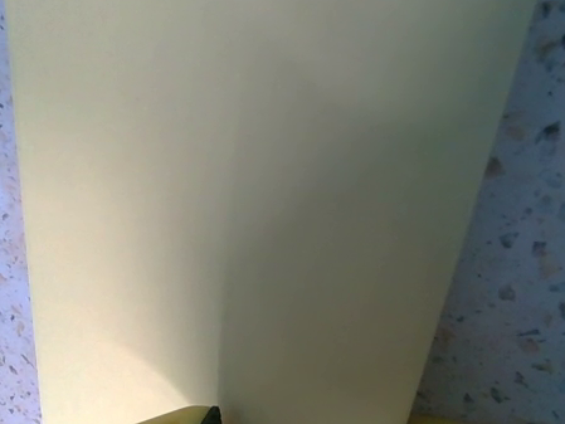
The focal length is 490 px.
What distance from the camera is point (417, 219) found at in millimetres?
73

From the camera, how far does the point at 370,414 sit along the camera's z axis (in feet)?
0.279

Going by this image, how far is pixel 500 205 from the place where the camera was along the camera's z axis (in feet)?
0.226

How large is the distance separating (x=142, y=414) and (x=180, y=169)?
0.060 m

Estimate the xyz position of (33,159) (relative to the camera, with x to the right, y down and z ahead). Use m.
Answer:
(-0.050, -0.010, 0.101)

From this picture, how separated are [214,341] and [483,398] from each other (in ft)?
0.163

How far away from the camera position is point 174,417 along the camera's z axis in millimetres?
82

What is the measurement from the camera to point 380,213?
2.94 inches

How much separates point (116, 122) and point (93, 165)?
0.035 feet

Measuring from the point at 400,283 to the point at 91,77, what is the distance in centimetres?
6.4

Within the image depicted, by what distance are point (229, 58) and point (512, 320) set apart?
59mm

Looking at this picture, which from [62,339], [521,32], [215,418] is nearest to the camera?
[521,32]

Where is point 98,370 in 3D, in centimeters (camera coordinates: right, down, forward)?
(-4.2, 3.7, 11.2)

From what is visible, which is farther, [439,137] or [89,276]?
[89,276]

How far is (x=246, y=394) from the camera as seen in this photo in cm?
9.5

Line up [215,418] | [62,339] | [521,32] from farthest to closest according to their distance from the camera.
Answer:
[62,339], [215,418], [521,32]

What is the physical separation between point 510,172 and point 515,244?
0.011 m

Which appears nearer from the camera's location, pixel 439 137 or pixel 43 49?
pixel 439 137

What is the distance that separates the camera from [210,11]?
77mm

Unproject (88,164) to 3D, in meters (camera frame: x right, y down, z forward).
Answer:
(-0.037, -0.009, 0.095)

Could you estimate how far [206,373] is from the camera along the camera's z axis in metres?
0.098

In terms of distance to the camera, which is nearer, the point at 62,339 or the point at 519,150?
the point at 519,150

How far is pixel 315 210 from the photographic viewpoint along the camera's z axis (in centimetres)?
7.9
